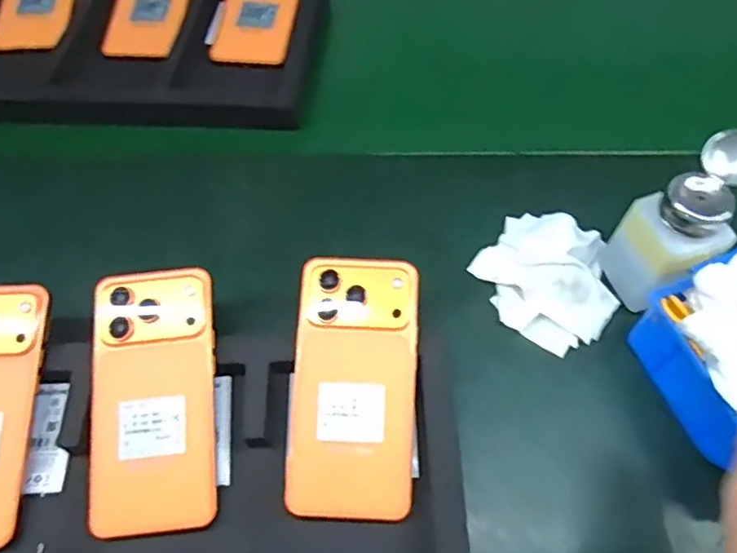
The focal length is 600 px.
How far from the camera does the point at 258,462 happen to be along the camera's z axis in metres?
0.387

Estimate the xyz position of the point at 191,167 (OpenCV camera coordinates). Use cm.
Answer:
(-15.5, -9.5, 52.8)

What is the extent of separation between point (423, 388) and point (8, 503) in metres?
0.266

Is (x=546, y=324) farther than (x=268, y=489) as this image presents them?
Yes

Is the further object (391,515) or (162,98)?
(162,98)

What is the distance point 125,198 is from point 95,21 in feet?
0.712

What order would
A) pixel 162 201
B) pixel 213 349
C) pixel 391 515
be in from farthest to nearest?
1. pixel 162 201
2. pixel 213 349
3. pixel 391 515

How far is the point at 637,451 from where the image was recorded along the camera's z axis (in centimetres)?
40.5

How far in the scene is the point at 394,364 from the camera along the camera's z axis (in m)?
0.390

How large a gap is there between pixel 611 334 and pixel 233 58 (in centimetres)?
42.6

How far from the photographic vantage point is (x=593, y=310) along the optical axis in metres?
0.432

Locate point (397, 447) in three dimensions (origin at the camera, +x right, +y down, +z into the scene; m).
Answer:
(0.018, 0.107, 0.374)

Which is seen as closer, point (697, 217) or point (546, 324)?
point (697, 217)

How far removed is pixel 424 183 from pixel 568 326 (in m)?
0.165

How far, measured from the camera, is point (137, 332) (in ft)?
1.301

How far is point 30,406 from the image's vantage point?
394 mm

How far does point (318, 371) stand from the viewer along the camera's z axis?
1.270ft

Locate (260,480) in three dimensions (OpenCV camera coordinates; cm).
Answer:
(-6.9, 13.0, 38.3)

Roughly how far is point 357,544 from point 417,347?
12.4 centimetres

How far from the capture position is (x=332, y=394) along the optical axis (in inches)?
15.03

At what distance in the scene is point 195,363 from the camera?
0.391 metres

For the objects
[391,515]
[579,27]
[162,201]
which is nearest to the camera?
[391,515]

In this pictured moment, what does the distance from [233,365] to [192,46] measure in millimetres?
355
